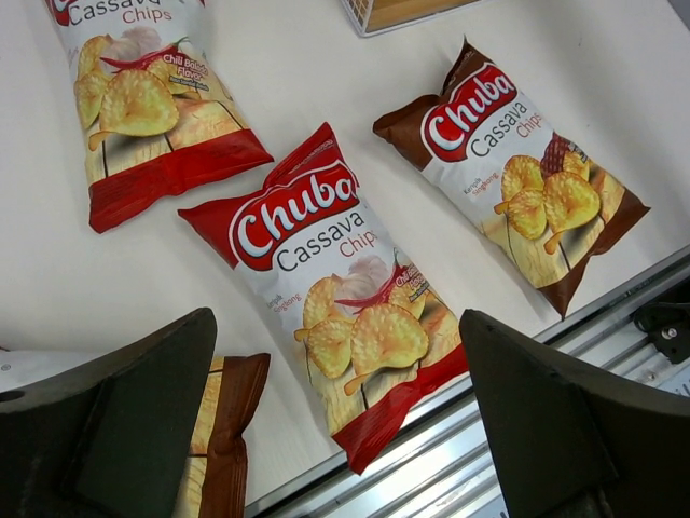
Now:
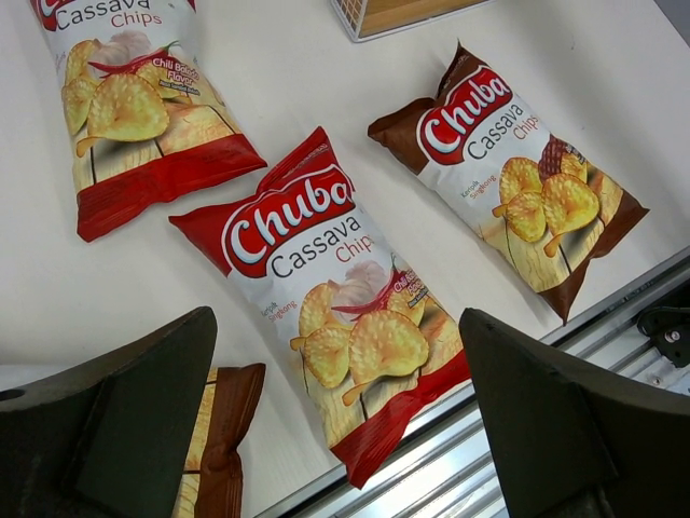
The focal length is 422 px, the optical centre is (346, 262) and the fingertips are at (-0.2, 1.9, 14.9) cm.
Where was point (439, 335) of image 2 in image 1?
[439, 328]
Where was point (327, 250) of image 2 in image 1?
[331, 245]
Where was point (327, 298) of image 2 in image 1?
[330, 291]
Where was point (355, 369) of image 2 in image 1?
[356, 360]
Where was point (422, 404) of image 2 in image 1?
[421, 395]
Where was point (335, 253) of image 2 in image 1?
[339, 247]
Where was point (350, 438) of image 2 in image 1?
[351, 426]
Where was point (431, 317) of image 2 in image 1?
[432, 311]
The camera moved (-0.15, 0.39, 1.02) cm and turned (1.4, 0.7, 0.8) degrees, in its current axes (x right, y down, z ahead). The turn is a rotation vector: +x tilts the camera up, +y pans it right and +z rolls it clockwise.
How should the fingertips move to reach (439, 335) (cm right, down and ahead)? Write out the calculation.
Same point in image 1: (439, 328)
Lens distortion: small
With the camera's turn undone = (439, 328) rotated by (-1.4, -0.7, -0.8) degrees = (435, 337)
Shift in x = 435 - 439 = -4 px, too small to triangulate
Estimated depth ≈ 36.1 cm
Right of the camera = (x - centre x) * depth / focal length = (439 - 346) * 36.1 / 422 = 8.0 cm
Down from the camera = (y - centre y) * depth / focal length = (335 - 262) * 36.1 / 422 = 6.2 cm
From the fingertips = (right, down, depth) - fingertips = (8.0, 6.2, 36.1) - (-0.2, 1.9, 14.9) = (8.2, 4.3, 21.2) cm
Would closing now pinch that exact spot? no
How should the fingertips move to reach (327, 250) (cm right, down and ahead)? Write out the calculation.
Same point in image 1: (331, 245)
Lens distortion: small
With the camera's turn undone = (331, 245) rotated by (-1.4, -0.7, -0.8) degrees = (326, 256)
Shift in y = 256 - 250 = 6 px, too small to triangulate
Estimated depth ≈ 34.5 cm
Right of the camera = (x - centre x) * depth / focal length = (327 - 346) * 34.5 / 422 = -1.6 cm
Down from the camera = (y - centre y) * depth / focal length = (250 - 262) * 34.5 / 422 = -1.0 cm
From the fingertips = (right, down, depth) - fingertips = (-1.6, -1.0, 34.5) - (-0.2, 1.9, 14.9) = (-1.4, -2.9, 19.6) cm
Would closing now pinch that exact spot? no
